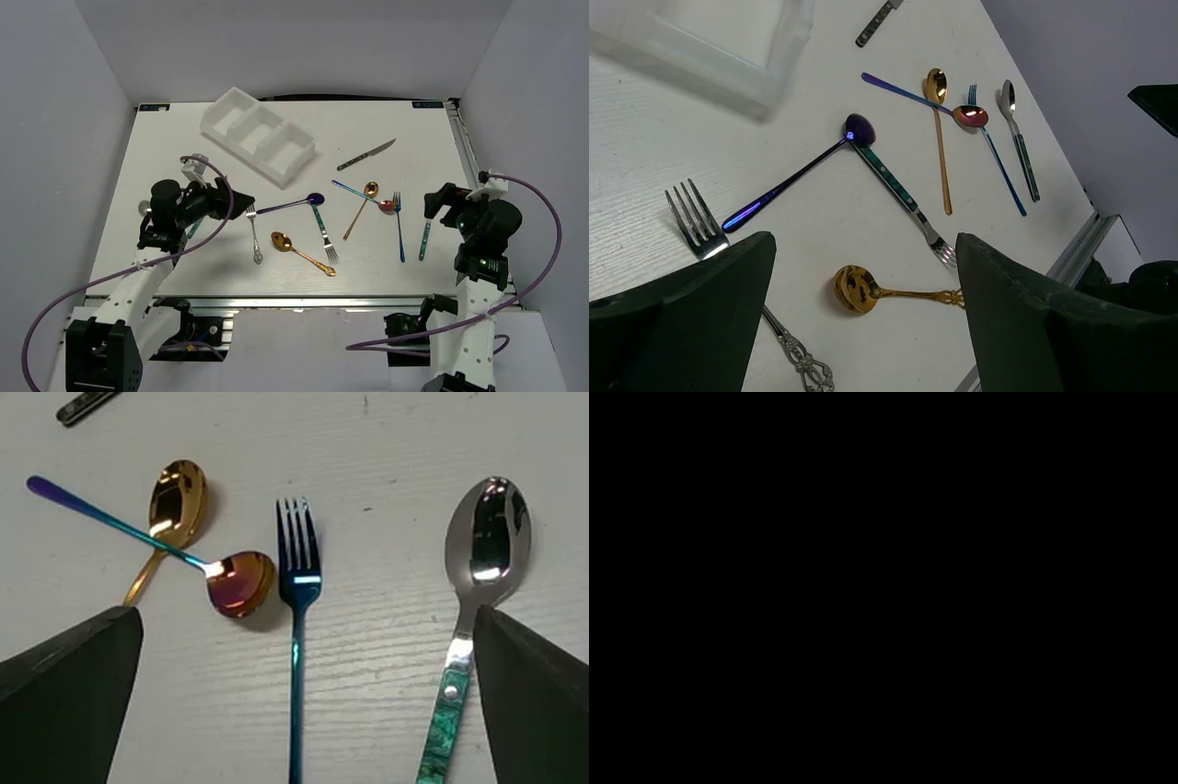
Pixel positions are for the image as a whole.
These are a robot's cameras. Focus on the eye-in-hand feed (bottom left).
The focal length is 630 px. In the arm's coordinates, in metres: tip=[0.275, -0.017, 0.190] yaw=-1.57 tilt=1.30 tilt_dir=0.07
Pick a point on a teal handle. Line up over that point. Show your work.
Teal handle: at (462, 688)
Where the gripper would land: (409, 728)
Error right in the picture ≈ 0.027 m
Error up in the picture ≈ 0.017 m
Picture right, in the arm's axes = (cos(yaw), sin(yaw)) = (cos(-1.57), sin(-1.57)) = (0.001, -1.000)
Picture up, in the arm's axes = (-sin(yaw), cos(yaw)) = (1.000, 0.001)
Move = error right × picture right + error up × picture up = 0.027 × (0.001, -1.000) + 0.017 × (1.000, 0.001) = (0.017, -0.027) m
Goal = tip + move = (0.275, -0.017) + (0.017, -0.027) = (0.292, -0.044) m
Length of the move = √(0.017² + (-0.027)²) = 0.032 m
Lined up to begin with (within 0.02 m)? 0.032 ≥ 0.02, so no
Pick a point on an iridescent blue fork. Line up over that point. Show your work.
Iridescent blue fork: at (294, 721)
Where the gripper would land: (409, 728)
Error right in the picture ≈ -0.058 m
Error up in the picture ≈ 0.005 m
Picture right, in the arm's axes = (cos(yaw), sin(yaw)) = (cos(-1.57), sin(-1.57)) = (0.001, -1.000)
Picture up, in the arm's axes = (-sin(yaw), cos(yaw)) = (1.000, 0.001)
Move = error right × picture right + error up × picture up = -0.058 × (0.001, -1.000) + 0.005 × (1.000, 0.001) = (0.005, 0.058) m
Goal = tip + move = (0.275, -0.017) + (0.005, 0.058) = (0.280, 0.041) m
Length of the move = √(0.005² + 0.058²) = 0.058 m
Lined up to begin with (within 0.02 m)? 0.058 ≥ 0.02, so no
